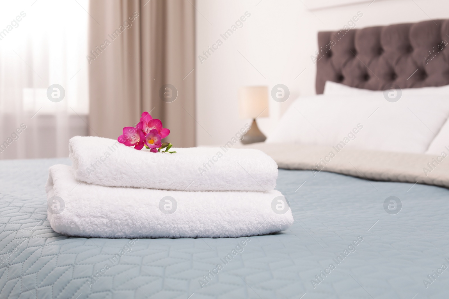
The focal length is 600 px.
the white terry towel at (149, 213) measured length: 32.9 cm
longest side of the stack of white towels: 32.6 cm
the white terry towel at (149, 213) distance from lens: 79.6 cm
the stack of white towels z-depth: 83.2 cm
